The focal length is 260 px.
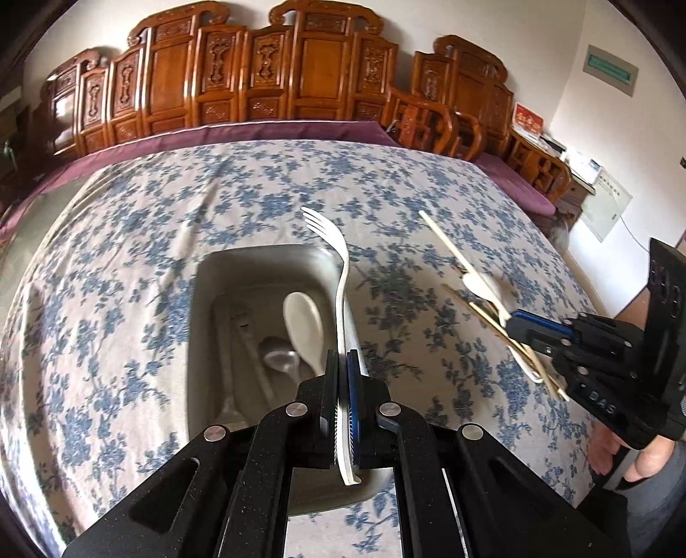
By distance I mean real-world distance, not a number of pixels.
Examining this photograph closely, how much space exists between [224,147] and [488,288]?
1.893 feet

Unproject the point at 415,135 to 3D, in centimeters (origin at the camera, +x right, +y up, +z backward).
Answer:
(27.6, 59.2, -84.8)

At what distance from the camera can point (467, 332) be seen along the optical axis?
27.4cm

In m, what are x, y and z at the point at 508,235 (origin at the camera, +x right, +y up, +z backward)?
(0.325, 0.111, -0.434)

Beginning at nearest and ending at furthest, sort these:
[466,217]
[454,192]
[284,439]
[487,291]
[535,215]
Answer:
[284,439], [487,291], [466,217], [454,192], [535,215]

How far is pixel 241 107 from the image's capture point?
896mm

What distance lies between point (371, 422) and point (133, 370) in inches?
9.24

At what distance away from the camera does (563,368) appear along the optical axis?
11.4cm

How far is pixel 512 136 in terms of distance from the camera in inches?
45.26

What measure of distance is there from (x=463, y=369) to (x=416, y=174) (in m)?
0.433

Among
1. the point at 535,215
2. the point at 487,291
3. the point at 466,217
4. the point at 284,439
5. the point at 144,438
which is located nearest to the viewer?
the point at 284,439

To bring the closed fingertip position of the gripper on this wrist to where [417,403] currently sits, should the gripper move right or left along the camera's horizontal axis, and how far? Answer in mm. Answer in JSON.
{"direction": "right", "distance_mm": 68}

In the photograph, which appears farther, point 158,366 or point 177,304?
point 177,304

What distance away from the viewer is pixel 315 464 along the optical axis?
0.210 feet

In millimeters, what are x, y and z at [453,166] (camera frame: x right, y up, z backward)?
(299, 339, -609)

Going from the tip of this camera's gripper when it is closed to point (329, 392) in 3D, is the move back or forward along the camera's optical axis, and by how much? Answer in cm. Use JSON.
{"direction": "back", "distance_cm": 4.4}

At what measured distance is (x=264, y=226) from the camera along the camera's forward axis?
0.328 metres

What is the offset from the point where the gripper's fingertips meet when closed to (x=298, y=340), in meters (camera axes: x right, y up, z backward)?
(-0.037, -0.006, -0.090)

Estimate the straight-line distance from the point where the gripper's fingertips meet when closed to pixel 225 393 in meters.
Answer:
0.124

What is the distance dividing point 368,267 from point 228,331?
173 mm

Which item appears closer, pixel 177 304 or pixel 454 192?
pixel 177 304

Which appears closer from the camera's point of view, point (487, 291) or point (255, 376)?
point (255, 376)

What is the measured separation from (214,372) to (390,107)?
127.0cm

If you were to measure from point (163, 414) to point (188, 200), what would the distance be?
0.319 metres

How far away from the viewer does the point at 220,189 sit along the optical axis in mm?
371

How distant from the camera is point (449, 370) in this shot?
0.242 m

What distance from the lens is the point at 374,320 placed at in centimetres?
26.5
